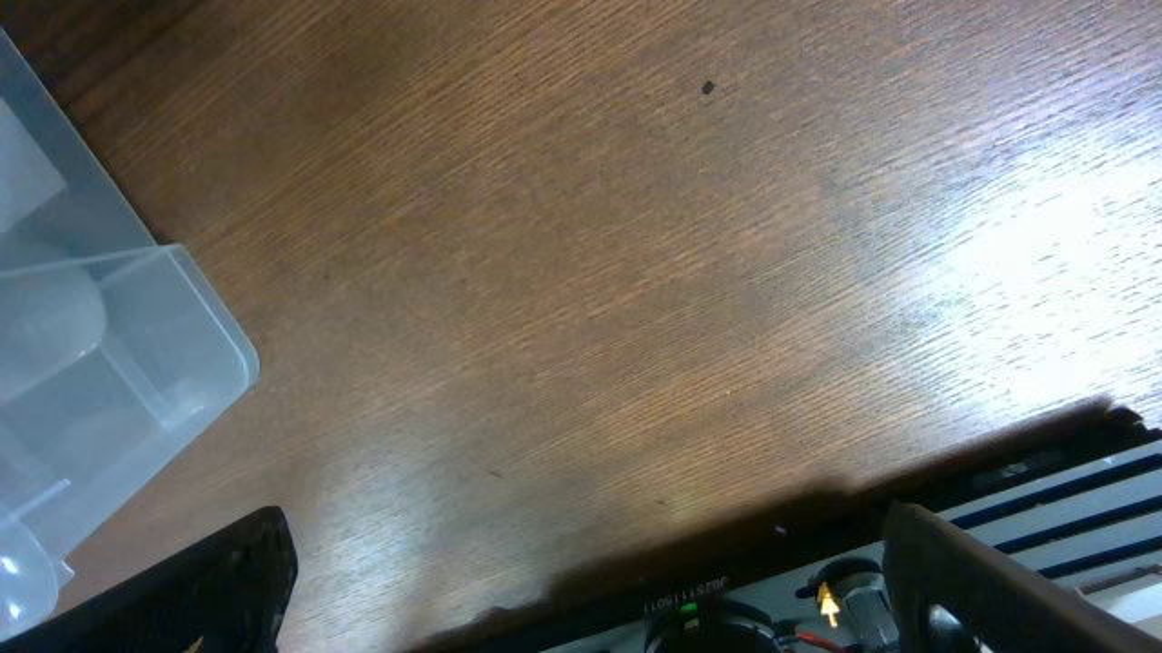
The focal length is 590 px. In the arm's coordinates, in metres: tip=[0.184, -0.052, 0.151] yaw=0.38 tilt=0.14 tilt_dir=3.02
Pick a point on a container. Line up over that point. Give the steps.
Container: pixel (128, 350)
Where the gripper would land: (625, 272)
Gap right in the image ≈ -0.245 m
Gap up in the image ≈ -0.051 m
Image right, in the arm's axes = (cos(yaw), sin(yaw)) = (cos(0.38), sin(0.38)) = (0.929, 0.371)
Image up, in the arm's axes = (-sin(yaw), cos(yaw)) = (-0.371, 0.929)
Move = gap right × image right + gap up × image up = -0.245 × (0.929, 0.371) + (-0.051) × (-0.371, 0.929) = (-0.209, -0.138) m
Goal = tip + move = (0.184, -0.052) + (-0.209, -0.138) = (-0.025, -0.190) m
Distance to move = √((-0.209)² + (-0.138)²) = 0.250 m
Lined up to begin with (within 0.02 m)? 0.250 ≥ 0.02, so no
